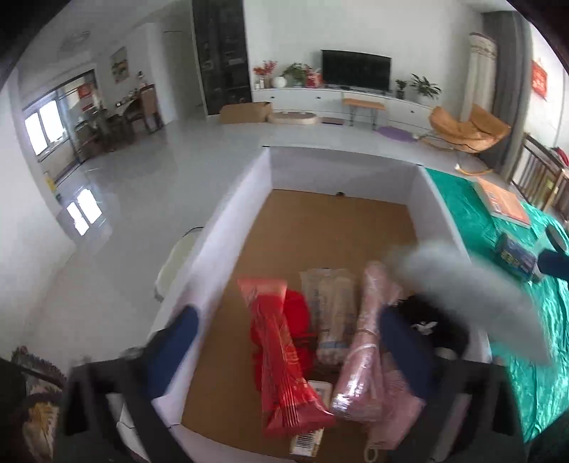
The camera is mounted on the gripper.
<question>Which one is more in the foreground, the point at (x=280, y=69) or the point at (x=389, y=226)?</question>
<answer>The point at (x=389, y=226) is nearer the lens.</answer>
<question>Check which of the point at (x=222, y=77) and the point at (x=414, y=373) is farther from the camera.</question>
<answer>I'd go with the point at (x=222, y=77).</answer>
<question>How much is the distance from the point at (x=389, y=226) to the point at (x=222, y=77)?</question>
<answer>3219 millimetres or so.</answer>
<question>If I drew a straight line from the point at (x=280, y=69) to the point at (x=420, y=243), how long would it be?</question>
<answer>2987 millimetres</answer>
